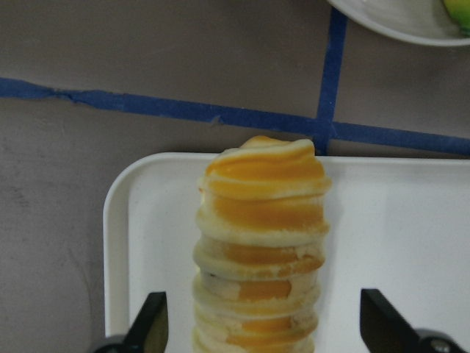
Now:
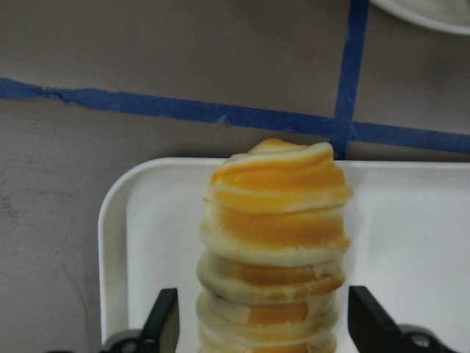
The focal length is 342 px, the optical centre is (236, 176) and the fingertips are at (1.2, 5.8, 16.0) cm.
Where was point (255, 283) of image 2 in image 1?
[245, 262]
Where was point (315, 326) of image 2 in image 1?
[298, 302]
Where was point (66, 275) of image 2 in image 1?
[72, 260]
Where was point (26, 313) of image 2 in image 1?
[34, 296]
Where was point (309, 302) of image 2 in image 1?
[292, 280]
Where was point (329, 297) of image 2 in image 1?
[310, 276]
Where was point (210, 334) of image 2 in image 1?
[204, 311]
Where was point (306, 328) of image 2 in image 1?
[290, 303]
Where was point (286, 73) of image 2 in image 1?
[274, 78]
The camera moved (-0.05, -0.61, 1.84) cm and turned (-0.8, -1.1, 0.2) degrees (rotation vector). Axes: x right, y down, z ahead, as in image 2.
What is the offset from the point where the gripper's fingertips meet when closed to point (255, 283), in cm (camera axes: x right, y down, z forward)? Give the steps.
In image 1: (245, 262)
Lens distortion: small
Corrected for the turn = (245, 262) rotated by (0.8, 1.1, -0.2) degrees = (252, 257)
Parallax in y = 257 − 283 = -26 px
Pixels from centre = 257 − 176 = 81 px
Depth = (focal length × move down − pixels from centre × move ahead) / parallax = (342 × (-0.61) − 81 × 1.84) / (-26) = (-208.62 − 149.04) / (-26) = -357.66 / (-26) = 13.8 cm
Right of the camera = (x − centre x) × depth / focal length = (255 − 236) × 13.8 / 342 = 0.8 cm
Down from the camera = (y − centre y) × depth / focal length = (283 − 176) × 13.8 / 342 = 4.3 cm
Offset = (right, down, depth) − fingertips = (0.8, 4.3, 13.8) − (1.2, 5.8, 16.0) = (-0.4, -1.5, -2.2) cm
Would the fingertips close on that exact spot? maybe
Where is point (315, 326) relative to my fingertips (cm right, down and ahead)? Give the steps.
In image 1: (298, 302)
Lens distortion: small
Corrected for the turn = (298, 302) rotated by (0.8, 1.1, -0.2) degrees = (305, 297)
Parallax in y = 297 − 326 = -29 px
Pixels from centre = 297 − 176 = 121 px
Depth = (focal length × move down − pixels from centre × move ahead) / parallax = (342 × (-0.61) − 121 × 1.84) / (-29) = (-208.62 − 222.64) / (-29) = -431.26 / (-29) = 14.9 cm
Right of the camera = (x − centre x) × depth / focal length = (315 − 236) × 14.9 / 342 = 3.4 cm
Down from the camera = (y − centre y) × depth / focal length = (326 − 176) × 14.9 / 342 = 6.5 cm
Offset = (right, down, depth) − fingertips = (3.4, 6.5, 14.9) − (1.2, 5.8, 16.0) = (2.2, 0.7, -1.1) cm
Would the fingertips close on that exact spot? maybe
